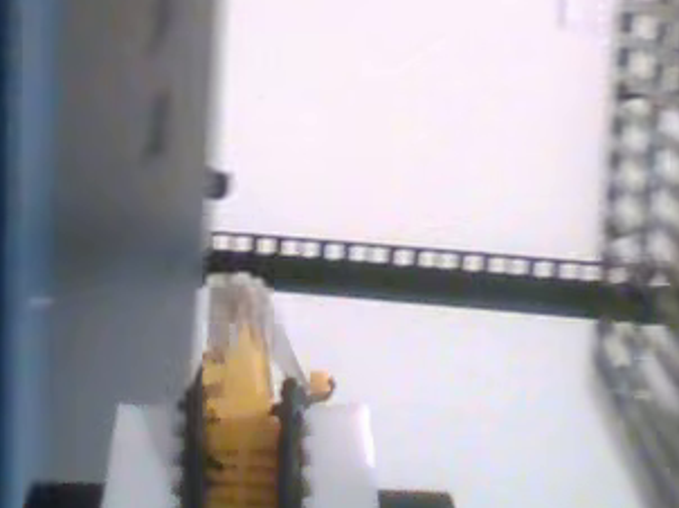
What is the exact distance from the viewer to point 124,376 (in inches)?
12.27

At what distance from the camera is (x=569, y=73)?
3709mm

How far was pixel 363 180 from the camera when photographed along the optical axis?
3.68 meters

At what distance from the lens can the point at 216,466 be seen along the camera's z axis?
0.426 feet

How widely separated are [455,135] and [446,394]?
5.851 ft

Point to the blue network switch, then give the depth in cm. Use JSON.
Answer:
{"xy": [39, 167], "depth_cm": 21.8}

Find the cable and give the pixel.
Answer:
[239,470]

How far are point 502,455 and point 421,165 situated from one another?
5.778 ft

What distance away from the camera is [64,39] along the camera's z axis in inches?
8.95

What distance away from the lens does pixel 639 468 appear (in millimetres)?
518

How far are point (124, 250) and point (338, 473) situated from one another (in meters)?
0.18

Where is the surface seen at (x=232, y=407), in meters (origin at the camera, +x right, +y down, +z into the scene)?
(-0.010, 0.015, 0.133)

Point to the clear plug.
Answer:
(243,329)

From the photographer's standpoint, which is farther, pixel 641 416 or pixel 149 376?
pixel 641 416

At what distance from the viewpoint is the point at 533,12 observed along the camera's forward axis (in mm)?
3695

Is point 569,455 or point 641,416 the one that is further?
point 569,455

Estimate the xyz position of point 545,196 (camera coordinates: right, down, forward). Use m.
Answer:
(0.547, -0.154, 3.695)

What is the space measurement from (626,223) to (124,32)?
33.7 cm

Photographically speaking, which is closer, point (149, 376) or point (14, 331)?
point (14, 331)

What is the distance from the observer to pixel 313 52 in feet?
12.07
